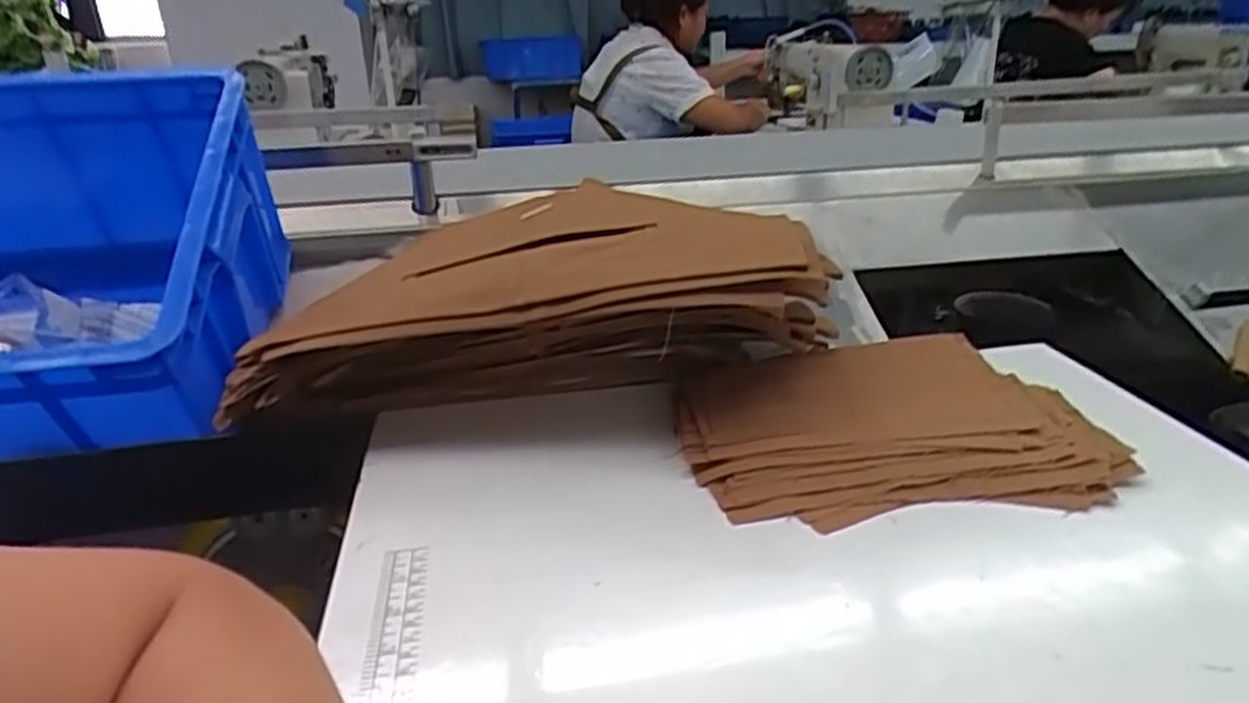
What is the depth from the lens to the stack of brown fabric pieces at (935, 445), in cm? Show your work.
Edges: (692, 474), (1115, 436)
Real span across the line of sight: about 27.7 cm
Apparent span = sqrt((1115 - 692)^2 + (474 - 436)^2) = 425 px
Focal length: about 790 px
Distance from the camera = focal length * real span / apparent span = 790 * 27.7 / 425 = 51.5 cm
